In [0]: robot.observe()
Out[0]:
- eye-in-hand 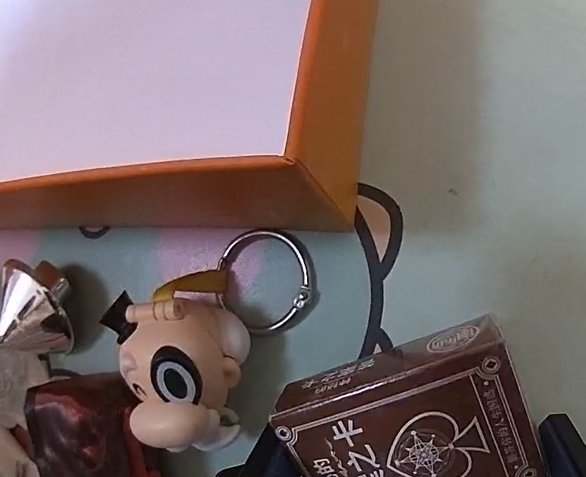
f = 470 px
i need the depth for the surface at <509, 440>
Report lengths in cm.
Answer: 8.6
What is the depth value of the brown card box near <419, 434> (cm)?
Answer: 9.3
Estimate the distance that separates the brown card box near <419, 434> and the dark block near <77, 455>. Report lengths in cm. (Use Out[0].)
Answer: 9.2
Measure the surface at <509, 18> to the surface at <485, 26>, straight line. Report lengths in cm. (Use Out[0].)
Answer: 0.9
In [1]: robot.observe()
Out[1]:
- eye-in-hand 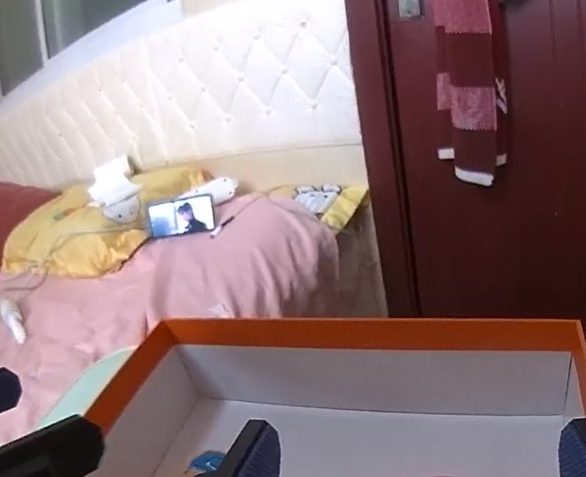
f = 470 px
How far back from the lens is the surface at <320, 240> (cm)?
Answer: 78.2
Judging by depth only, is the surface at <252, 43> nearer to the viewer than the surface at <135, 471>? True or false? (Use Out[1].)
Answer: False.
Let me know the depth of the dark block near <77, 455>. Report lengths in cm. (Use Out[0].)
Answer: 10.9
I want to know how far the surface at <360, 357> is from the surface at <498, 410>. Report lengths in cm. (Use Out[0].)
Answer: 4.1
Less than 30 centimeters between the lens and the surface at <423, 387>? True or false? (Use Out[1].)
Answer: True.
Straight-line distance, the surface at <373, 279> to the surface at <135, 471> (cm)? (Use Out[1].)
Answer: 78.6
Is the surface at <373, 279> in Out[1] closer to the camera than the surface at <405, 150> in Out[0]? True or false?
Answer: False.
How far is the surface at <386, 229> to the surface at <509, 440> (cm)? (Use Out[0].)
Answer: 6.3
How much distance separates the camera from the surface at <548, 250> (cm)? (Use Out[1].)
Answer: 76.4
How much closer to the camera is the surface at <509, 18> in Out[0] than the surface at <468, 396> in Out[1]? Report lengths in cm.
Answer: 9.7
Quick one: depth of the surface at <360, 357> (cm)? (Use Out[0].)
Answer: 11.9
